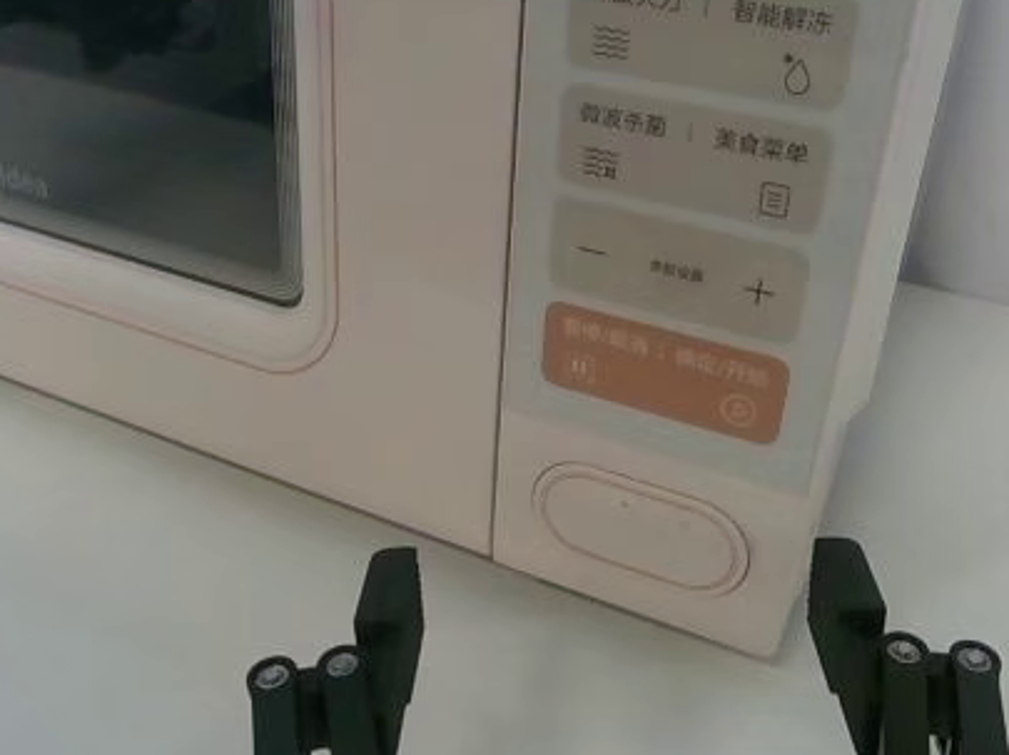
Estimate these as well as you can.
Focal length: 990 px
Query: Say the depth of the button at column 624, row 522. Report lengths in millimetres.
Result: Depth: 254 millimetres.
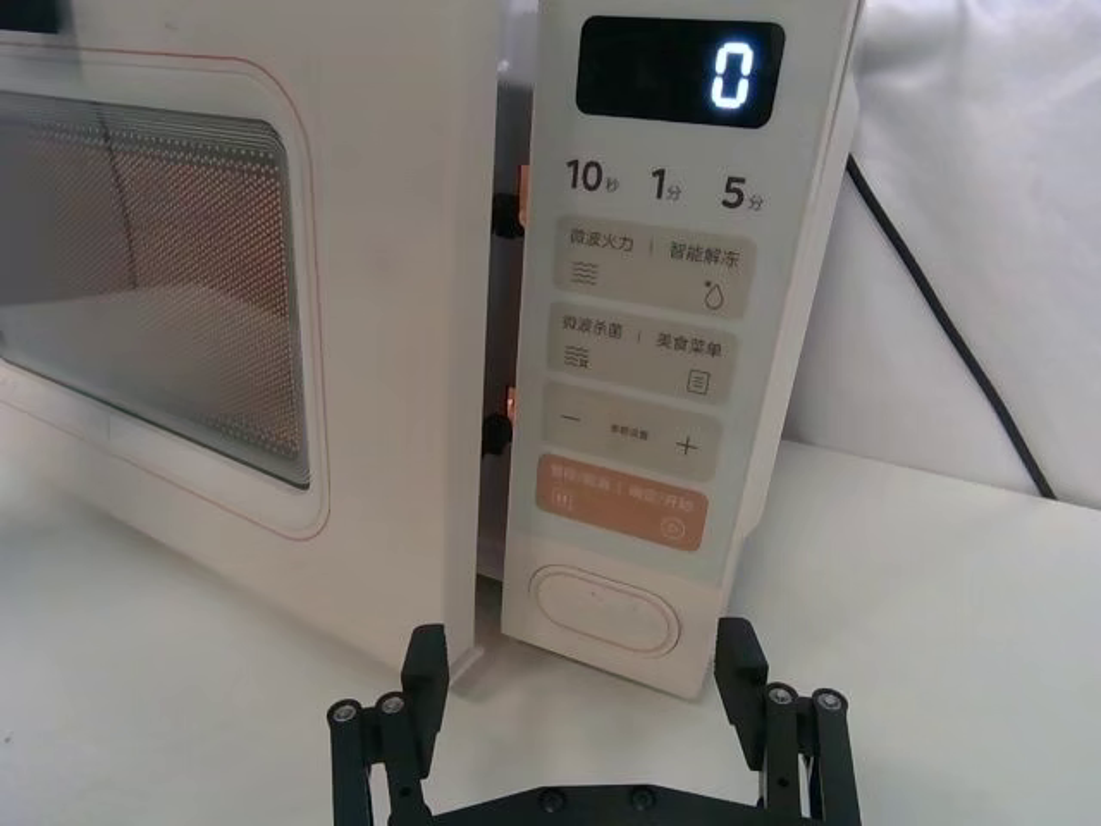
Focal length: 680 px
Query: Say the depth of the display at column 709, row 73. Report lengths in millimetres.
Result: Depth: 174 millimetres.
